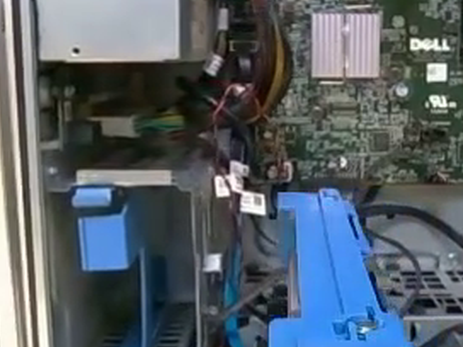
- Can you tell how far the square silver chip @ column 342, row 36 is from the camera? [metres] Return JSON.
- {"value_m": 0.442}
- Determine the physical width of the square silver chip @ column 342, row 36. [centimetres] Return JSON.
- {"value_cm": 4.5}
